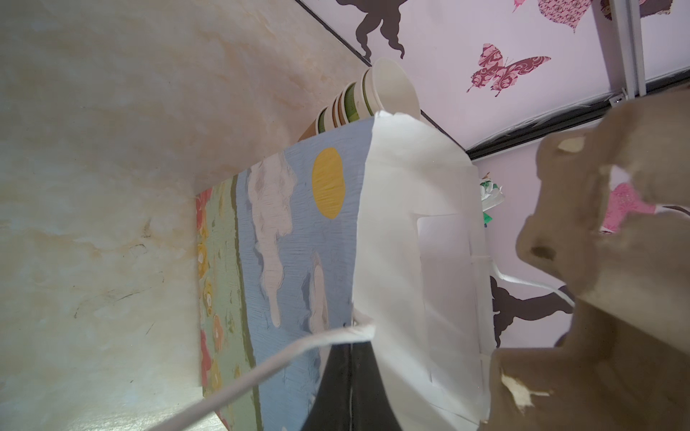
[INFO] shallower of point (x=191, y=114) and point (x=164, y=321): point (x=164, y=321)
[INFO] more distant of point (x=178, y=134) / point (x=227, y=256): point (x=178, y=134)
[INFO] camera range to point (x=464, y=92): 71.1 centimetres
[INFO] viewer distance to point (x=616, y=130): 8.2 centimetres
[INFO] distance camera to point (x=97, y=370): 22.7 centimetres
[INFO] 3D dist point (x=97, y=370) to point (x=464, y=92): 88.2 centimetres
